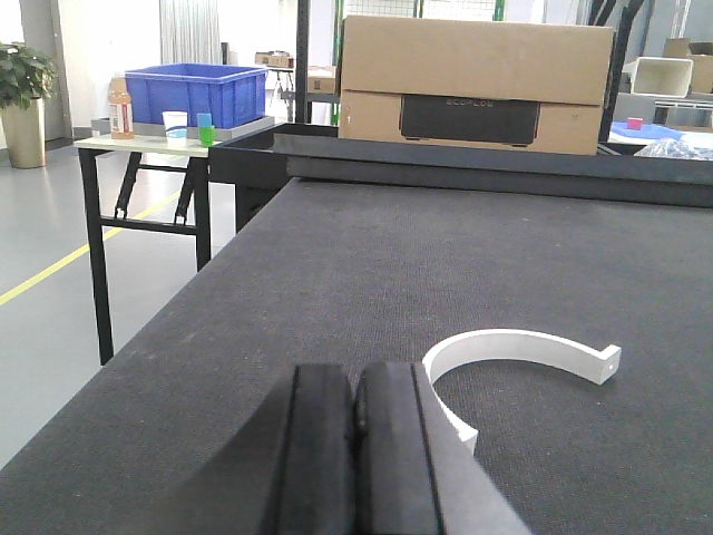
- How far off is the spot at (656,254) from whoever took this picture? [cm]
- 71.7 centimeters.
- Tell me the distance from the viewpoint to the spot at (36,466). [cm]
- 32.6 centimeters.
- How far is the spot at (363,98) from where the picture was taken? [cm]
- 100.2 centimeters.
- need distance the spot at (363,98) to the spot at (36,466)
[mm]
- 810 millimeters.
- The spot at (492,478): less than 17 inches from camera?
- Yes.
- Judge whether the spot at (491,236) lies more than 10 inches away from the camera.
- Yes.
